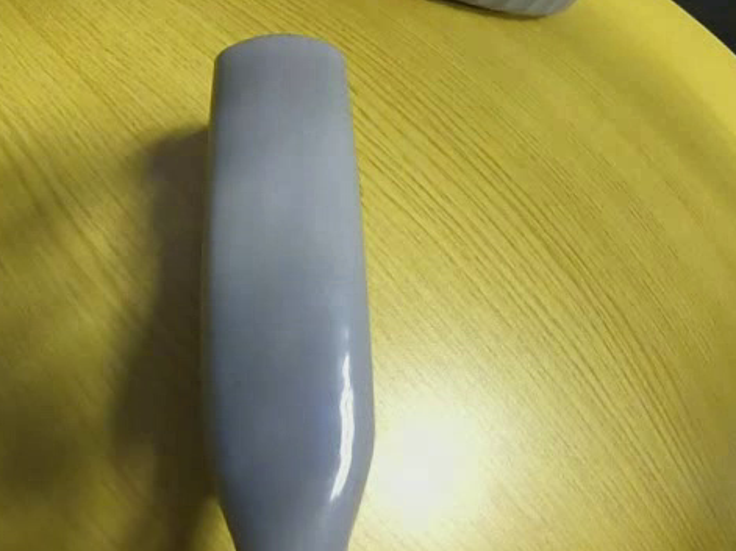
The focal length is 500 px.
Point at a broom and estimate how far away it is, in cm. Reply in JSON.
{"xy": [285, 312], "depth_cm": 9.5}
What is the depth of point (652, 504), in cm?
16.1
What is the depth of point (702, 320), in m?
0.18
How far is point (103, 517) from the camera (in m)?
0.13
